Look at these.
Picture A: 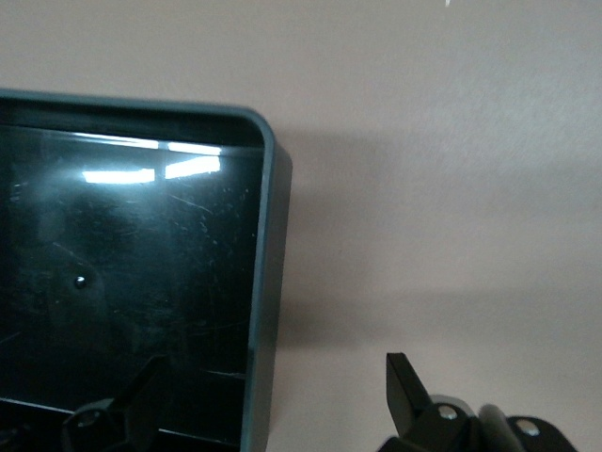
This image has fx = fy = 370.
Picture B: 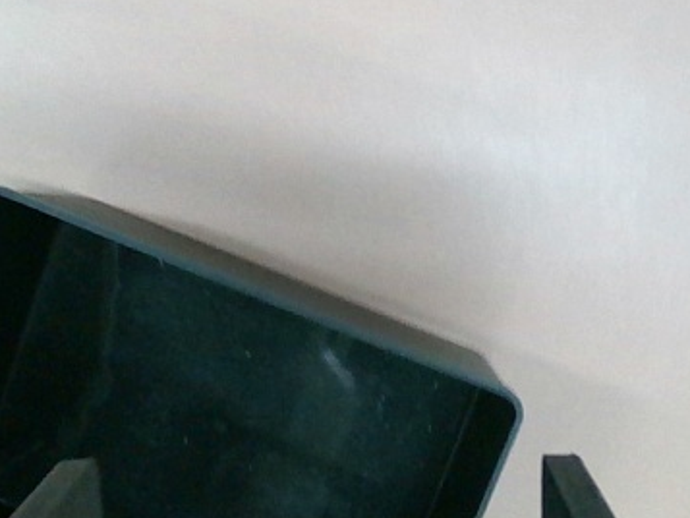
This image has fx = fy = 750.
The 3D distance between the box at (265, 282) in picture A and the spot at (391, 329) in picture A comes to 11 centimetres.
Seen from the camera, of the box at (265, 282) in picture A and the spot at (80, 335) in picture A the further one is the spot at (80, 335) in picture A.
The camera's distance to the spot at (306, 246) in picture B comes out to 50 centimetres.
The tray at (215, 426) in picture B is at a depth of 52 centimetres.
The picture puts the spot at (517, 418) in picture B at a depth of 39 centimetres.
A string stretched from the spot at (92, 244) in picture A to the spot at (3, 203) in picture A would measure 8 centimetres.
